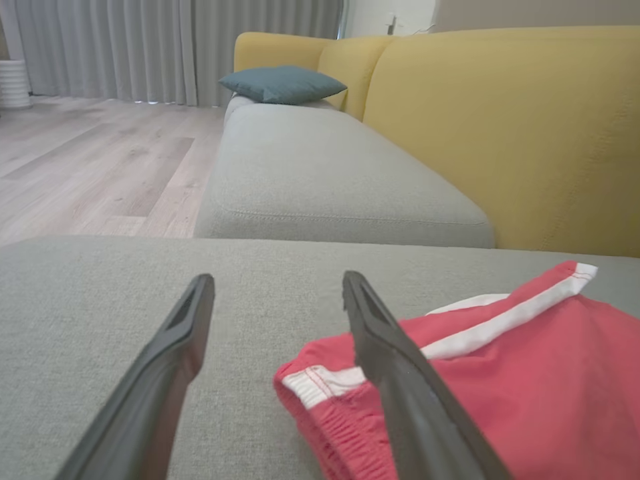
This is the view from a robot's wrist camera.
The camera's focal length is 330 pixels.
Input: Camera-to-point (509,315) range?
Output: Around 25.4 cm
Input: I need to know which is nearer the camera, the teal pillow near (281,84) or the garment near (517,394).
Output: The garment
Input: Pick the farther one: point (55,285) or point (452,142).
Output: Point (452,142)
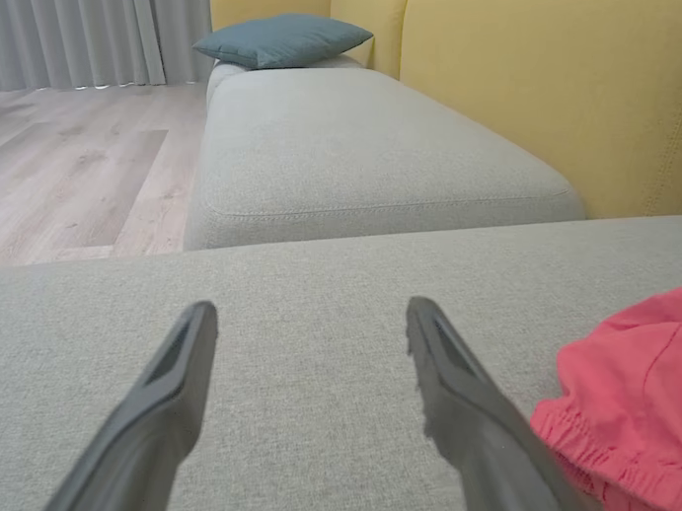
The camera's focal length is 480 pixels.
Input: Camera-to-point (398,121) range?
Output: Around 87.9 cm
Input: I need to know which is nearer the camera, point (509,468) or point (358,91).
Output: Point (509,468)
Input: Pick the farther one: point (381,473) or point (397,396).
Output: Point (397,396)
